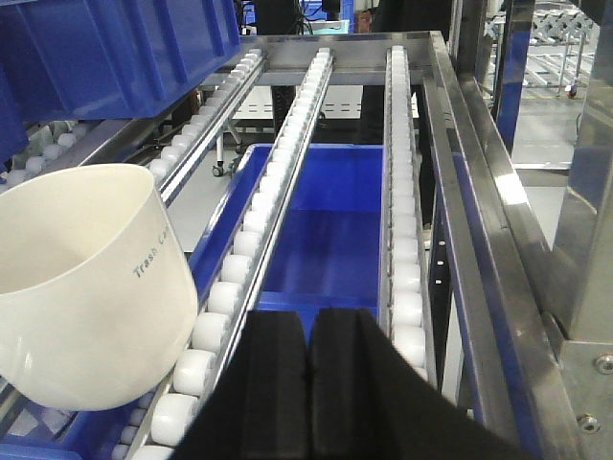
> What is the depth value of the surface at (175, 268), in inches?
12.5 inches
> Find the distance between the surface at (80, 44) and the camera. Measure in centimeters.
58.3 centimeters
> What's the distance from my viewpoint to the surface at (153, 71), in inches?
24.2 inches
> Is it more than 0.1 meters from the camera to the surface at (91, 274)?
yes
